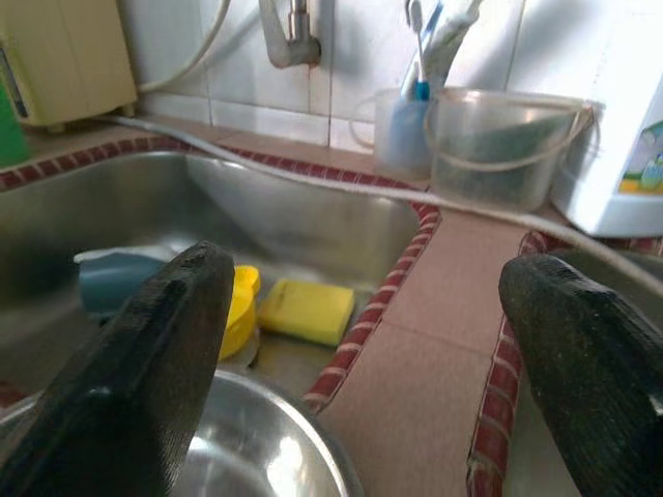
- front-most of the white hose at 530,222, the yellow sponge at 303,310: white hose
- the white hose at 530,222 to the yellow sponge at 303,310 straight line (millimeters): 239
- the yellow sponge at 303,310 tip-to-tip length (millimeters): 95
